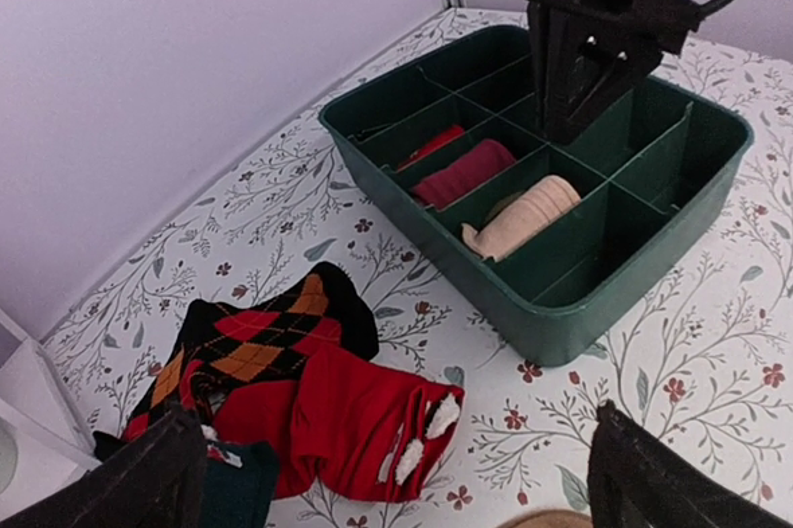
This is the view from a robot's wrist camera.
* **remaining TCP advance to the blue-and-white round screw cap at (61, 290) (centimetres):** No blue-and-white round screw cap in view
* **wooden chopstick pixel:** Not found
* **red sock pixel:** (359, 425)
